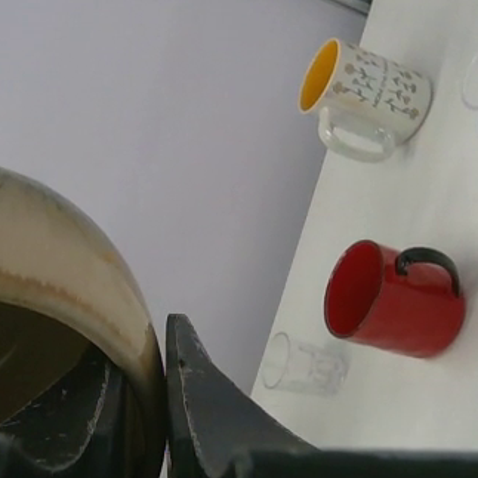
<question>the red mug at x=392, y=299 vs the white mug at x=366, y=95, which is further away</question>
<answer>the white mug</answer>
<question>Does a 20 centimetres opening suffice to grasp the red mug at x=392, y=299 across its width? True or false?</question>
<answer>true</answer>
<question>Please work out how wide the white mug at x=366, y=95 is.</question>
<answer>13.9 centimetres</answer>
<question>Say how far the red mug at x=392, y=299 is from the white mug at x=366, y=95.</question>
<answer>25.7 centimetres</answer>
